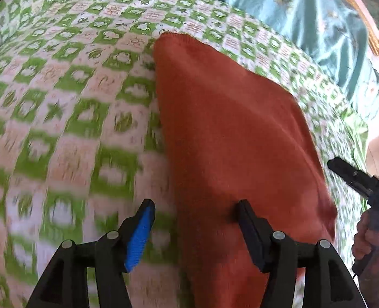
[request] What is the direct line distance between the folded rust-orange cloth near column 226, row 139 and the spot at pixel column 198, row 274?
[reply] ~4.2 inches
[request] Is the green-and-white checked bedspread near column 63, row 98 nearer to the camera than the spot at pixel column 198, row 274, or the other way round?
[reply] the spot at pixel column 198, row 274
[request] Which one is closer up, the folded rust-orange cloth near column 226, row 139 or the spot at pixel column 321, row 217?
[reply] the folded rust-orange cloth near column 226, row 139
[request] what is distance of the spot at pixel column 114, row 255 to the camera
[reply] ~2.4 inches
